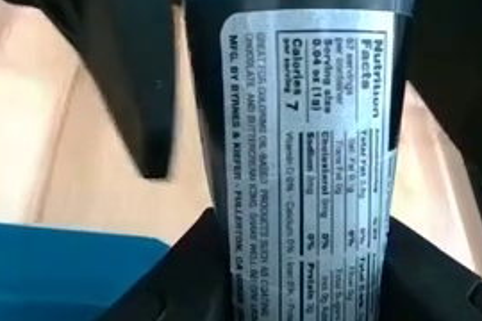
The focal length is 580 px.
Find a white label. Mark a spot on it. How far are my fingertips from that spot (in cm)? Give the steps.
Where the fingertips would meet: pixel (305, 237), depth ≈ 10.9 cm
White label: pixel (309, 57), depth ≈ 6.9 cm
Forward = object depth - fingertip depth = 6.9 - 10.9 = -4.0 cm
Right of the fingertips ≈ -0.3 cm
Down from the fingertips ≈ -2.8 cm
Distance = sqrt(forward^2 + right^2 + down^2) = sqrt((-4.0)^2 + (-0.3)^2 + (-2.8)^2) = 4.9 cm
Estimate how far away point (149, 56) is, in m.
0.074
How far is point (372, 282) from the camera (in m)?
0.078
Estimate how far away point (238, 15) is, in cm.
6.9
